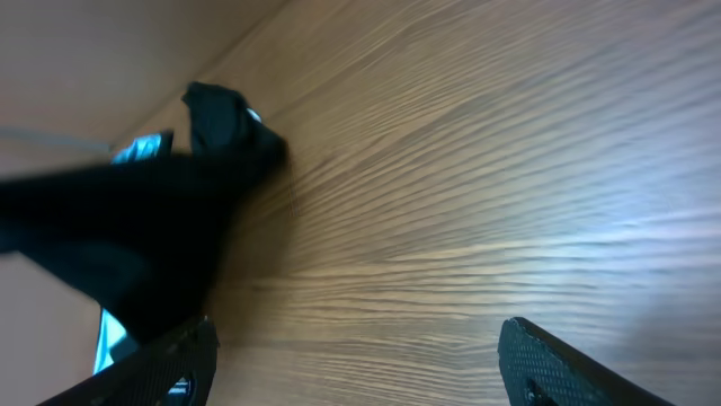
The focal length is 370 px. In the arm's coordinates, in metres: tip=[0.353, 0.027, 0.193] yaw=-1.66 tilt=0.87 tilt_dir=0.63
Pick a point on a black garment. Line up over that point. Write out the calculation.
Black garment: at (139, 199)
Going straight down, the gripper lands at: (539, 296)
Offset right in the picture ≈ -0.330 m
Offset up in the picture ≈ 0.083 m
Picture right, in the arm's axes = (cos(yaw), sin(yaw)) = (cos(-1.66), sin(-1.66)) = (-0.089, -0.996)
Picture up, in the arm's axes = (-sin(yaw), cos(yaw)) = (0.996, -0.089)
Move = offset right × picture right + offset up × picture up = -0.330 × (-0.089, -0.996) + 0.083 × (0.996, -0.089) = (0.112, 0.321) m
Target = tip + move = (0.353, 0.027) + (0.112, 0.321) = (0.465, 0.348) m
Distance to move = √(0.112² + 0.321²) = 0.340 m
Lined up before the move (within 0.02 m)? 0.340 ≥ 0.02, so no
